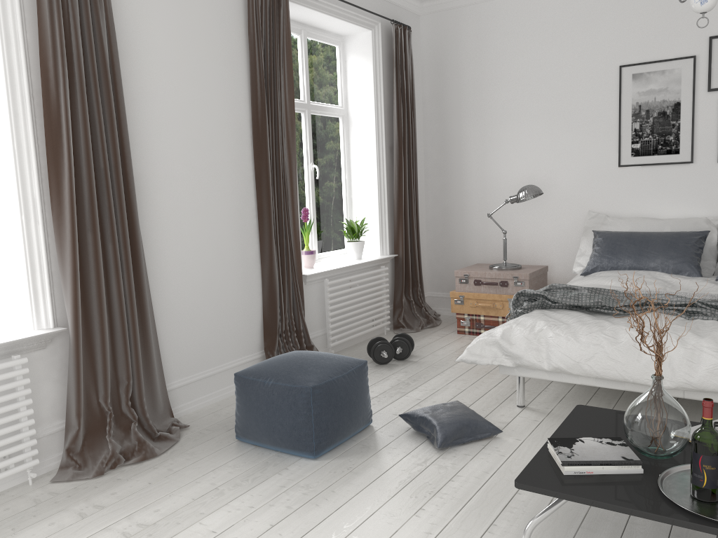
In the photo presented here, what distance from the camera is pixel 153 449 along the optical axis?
3.08m

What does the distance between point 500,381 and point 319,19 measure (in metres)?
3.08

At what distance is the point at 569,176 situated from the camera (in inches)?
211

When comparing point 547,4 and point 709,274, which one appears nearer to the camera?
point 709,274

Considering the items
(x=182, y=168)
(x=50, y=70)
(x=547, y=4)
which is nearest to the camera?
(x=50, y=70)

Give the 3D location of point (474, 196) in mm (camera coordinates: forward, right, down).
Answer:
(5865, 1088, -684)

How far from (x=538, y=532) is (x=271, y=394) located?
1348mm

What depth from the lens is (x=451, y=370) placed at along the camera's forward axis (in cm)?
432

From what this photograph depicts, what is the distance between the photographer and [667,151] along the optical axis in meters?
4.92

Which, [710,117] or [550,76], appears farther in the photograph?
[550,76]

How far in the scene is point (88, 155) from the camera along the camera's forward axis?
293 centimetres

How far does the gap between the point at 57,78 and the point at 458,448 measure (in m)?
2.57

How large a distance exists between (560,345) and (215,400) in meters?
2.08

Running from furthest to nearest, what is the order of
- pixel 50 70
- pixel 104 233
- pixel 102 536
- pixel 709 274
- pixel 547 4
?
pixel 547 4, pixel 709 274, pixel 104 233, pixel 50 70, pixel 102 536

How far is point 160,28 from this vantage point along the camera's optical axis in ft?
11.3

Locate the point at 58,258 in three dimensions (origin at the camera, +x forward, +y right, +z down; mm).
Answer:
(2910, -1406, -51)

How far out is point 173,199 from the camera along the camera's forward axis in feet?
11.7

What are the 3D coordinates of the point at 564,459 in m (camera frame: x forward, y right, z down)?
(2.06, 0.68, 0.63)

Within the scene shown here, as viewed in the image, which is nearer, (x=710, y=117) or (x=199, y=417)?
(x=199, y=417)

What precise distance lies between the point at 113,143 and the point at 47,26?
1.89ft

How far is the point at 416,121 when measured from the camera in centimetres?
594

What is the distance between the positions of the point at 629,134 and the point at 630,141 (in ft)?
0.17

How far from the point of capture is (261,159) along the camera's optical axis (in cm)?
407
